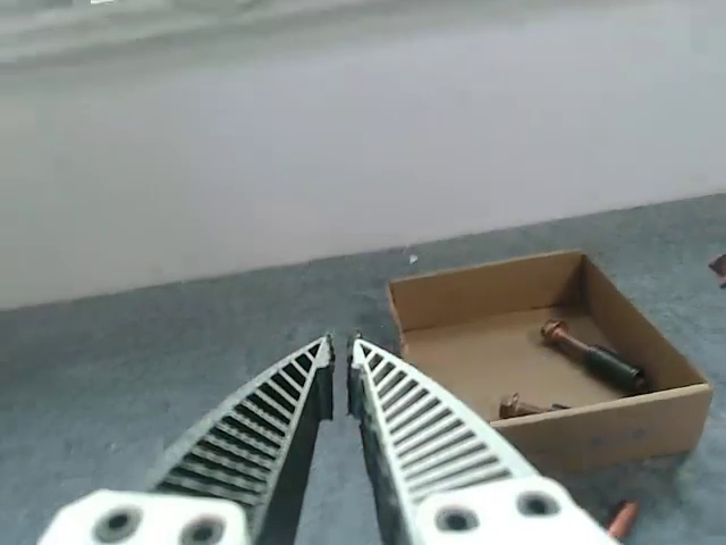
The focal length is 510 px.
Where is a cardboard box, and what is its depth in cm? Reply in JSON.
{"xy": [470, 323], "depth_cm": 41.1}
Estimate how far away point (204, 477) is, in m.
0.087
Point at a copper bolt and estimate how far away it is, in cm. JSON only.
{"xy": [618, 528], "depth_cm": 25.5}
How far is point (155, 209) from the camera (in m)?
0.506
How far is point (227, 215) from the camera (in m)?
0.513
